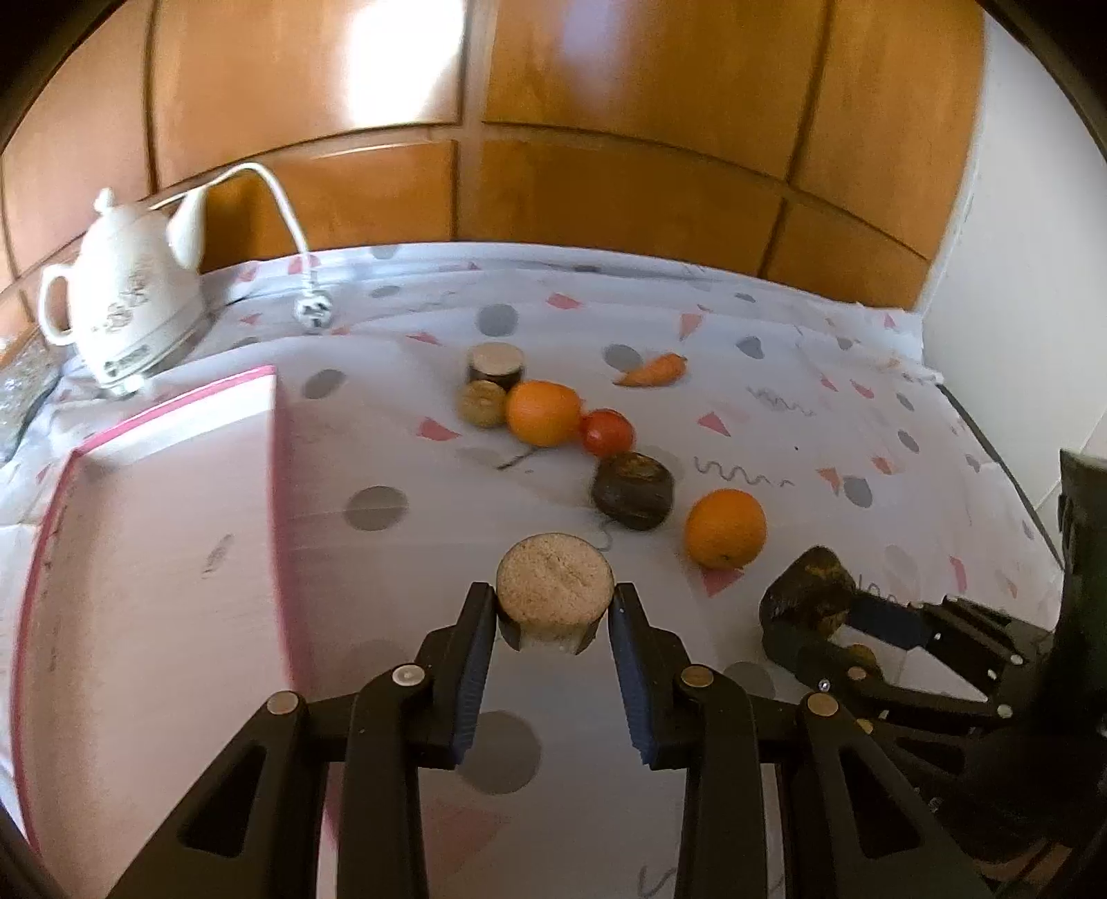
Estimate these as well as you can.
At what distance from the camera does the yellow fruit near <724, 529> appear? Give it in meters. around 0.176 meters
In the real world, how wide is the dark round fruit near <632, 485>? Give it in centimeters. around 4.0 centimeters
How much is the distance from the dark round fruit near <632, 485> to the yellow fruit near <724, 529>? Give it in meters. around 0.048 meters
